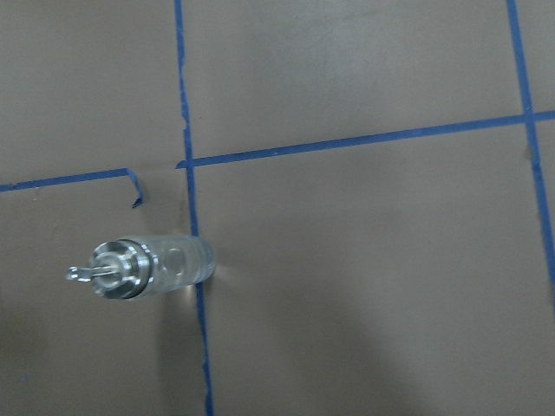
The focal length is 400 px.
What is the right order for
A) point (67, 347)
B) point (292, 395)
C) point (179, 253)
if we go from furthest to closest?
point (67, 347)
point (292, 395)
point (179, 253)

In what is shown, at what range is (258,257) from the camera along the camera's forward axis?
1.609 ft

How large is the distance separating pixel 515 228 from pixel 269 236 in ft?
0.91

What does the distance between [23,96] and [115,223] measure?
23.3 centimetres

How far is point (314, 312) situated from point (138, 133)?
1.058ft

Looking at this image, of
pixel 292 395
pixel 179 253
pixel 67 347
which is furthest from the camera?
pixel 67 347

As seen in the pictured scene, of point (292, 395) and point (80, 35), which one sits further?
point (80, 35)

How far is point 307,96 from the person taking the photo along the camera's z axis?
1.615 ft

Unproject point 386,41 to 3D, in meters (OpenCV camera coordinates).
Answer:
(0.129, -0.198, 0.479)

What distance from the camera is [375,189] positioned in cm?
47.1

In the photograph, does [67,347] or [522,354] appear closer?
[522,354]

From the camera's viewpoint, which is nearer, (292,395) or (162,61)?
(292,395)

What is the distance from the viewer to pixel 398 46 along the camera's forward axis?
476 millimetres

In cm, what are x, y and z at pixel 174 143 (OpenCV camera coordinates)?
(-13.5, -8.2, 52.0)

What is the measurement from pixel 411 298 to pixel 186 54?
41.4 centimetres

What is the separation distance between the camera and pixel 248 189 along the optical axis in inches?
19.62

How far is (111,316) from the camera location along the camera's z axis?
52.0 cm

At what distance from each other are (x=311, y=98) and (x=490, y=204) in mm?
239

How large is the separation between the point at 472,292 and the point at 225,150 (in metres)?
0.33

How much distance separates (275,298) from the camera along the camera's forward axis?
0.48 m

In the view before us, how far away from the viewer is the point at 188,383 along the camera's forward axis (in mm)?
496

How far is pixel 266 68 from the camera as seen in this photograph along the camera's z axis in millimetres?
504

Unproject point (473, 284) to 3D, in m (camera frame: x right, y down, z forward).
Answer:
(0.217, 0.087, 0.446)
